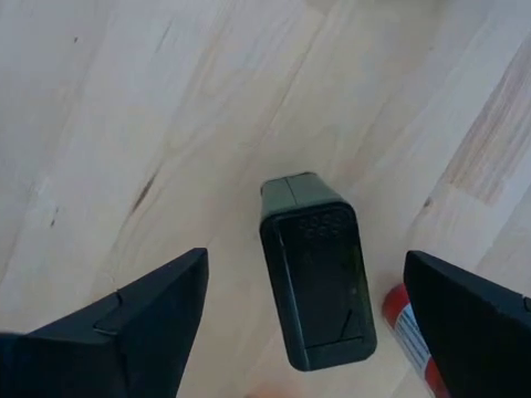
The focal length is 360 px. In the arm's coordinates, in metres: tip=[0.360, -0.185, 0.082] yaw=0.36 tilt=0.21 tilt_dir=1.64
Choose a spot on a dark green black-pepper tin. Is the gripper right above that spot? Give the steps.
Dark green black-pepper tin: pixel (318, 275)
Where the gripper would land: (303, 260)
Offset right in the image ≈ 0.005 m
Offset up in the image ≈ -0.005 m
Image right, in the arm's axes = (cos(yaw), sin(yaw)) = (cos(0.36), sin(0.36)) = (0.936, 0.352)
Image up, in the arm's axes = (-sin(yaw), cos(yaw)) = (-0.352, 0.936)
Move = offset right × image right + offset up × image up = 0.005 × (0.936, 0.352) + (-0.005) × (-0.352, 0.936) = (0.006, -0.003) m
Goal = tip + move = (0.360, -0.185) + (0.006, -0.003) = (0.366, -0.188) m
Distance to move = √(0.006² + (-0.003)²) = 0.007 m
Lined up (within 0.02 m)? 0.007 < 0.02, so yes
